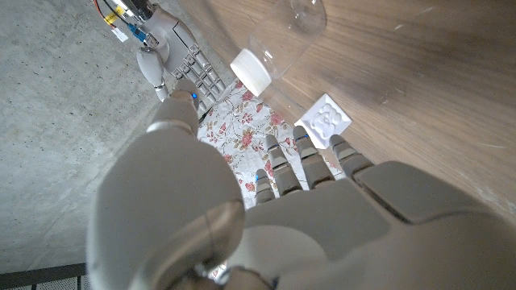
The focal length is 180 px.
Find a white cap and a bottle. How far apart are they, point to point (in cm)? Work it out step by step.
White cap: pixel (250, 69), depth ≈ 15.3 cm
Bottle: pixel (291, 26), depth ≈ 14.9 cm
Gap in the image plane ≈ 4.6 cm
Depth gap = 15.3 - 14.9 = 0.4 cm
Total distance = √(gap in the image plane² + depth gap²) = √(4.6² + 0.4²) = 4.6 cm
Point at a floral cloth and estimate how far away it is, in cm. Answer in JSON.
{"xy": [240, 120], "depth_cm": 84.1}
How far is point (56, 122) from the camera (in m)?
0.704
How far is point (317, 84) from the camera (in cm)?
25.7
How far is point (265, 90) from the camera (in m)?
0.573
